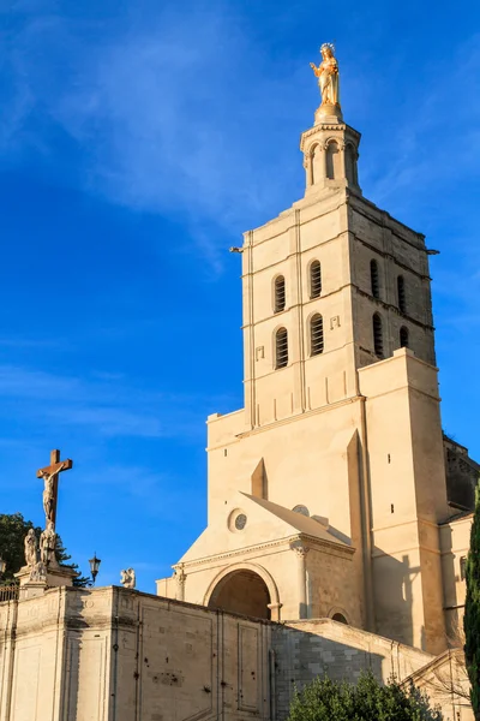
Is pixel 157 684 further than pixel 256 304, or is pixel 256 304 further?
pixel 256 304

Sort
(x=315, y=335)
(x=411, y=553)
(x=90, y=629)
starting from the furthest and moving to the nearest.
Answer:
(x=315, y=335)
(x=411, y=553)
(x=90, y=629)

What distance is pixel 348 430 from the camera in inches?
1866

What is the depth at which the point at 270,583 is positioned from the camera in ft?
137

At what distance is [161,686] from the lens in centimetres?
3475

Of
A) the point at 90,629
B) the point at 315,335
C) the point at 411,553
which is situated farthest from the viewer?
the point at 315,335

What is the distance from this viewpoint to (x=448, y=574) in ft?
144

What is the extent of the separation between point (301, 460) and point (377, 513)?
4674 mm

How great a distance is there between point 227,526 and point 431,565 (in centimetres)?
830

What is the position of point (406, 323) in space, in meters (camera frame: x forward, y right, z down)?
(53.12, 8.07, -1.78)

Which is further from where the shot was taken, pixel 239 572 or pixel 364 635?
pixel 239 572

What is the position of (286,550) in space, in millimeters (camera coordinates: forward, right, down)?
(41594, 1757, 7232)

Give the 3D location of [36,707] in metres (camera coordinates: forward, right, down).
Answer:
(34.00, -6.32, 10.76)

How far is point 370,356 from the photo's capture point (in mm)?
49906

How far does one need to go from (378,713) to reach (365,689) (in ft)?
2.94

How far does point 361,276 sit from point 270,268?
16.8 feet

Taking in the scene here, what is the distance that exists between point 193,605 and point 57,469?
6596 millimetres

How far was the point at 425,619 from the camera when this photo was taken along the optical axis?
42.4 m

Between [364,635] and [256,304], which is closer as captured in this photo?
[364,635]

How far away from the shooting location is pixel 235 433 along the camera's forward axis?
52.4m

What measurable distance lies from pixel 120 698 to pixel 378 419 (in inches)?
723

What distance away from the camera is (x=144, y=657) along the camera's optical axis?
34.6 meters

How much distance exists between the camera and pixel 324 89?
193ft
